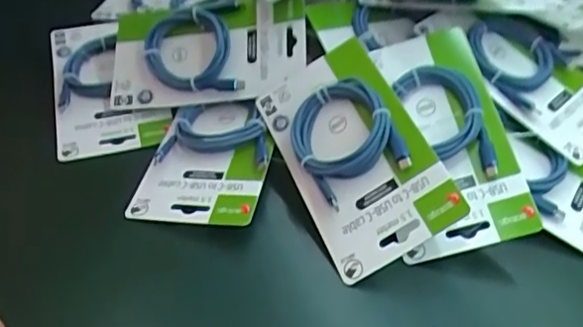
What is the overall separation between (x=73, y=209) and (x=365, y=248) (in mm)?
237

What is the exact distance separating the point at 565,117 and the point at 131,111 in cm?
37.2

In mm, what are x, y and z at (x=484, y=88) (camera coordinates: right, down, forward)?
(146, -57, 433)

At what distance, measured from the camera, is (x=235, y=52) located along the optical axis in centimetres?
48.9

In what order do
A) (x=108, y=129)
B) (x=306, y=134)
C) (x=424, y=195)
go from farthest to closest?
(x=108, y=129), (x=306, y=134), (x=424, y=195)

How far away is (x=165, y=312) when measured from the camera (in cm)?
46.1

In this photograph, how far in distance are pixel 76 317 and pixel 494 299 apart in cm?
35.6

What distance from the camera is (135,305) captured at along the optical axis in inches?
18.80

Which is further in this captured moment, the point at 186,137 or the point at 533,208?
the point at 186,137

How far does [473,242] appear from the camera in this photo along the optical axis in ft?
1.328

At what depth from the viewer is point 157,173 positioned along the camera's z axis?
0.457m

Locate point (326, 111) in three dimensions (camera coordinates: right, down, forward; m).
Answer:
(0.028, -0.041, 0.448)

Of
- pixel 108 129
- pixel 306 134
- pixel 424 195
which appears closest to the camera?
pixel 424 195

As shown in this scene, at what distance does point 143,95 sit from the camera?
50.9cm

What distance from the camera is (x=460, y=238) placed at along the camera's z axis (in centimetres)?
41.2

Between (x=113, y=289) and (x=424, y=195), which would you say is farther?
(x=113, y=289)

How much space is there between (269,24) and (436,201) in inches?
8.52

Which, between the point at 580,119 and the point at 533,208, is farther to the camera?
the point at 580,119

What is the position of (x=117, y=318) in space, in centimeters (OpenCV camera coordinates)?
(-15.0, 13.4, 49.4)

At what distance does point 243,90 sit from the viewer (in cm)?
48.4

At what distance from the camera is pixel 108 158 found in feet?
1.586

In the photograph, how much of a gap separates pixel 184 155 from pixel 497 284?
0.257 metres

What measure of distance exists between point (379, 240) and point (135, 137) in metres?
0.233
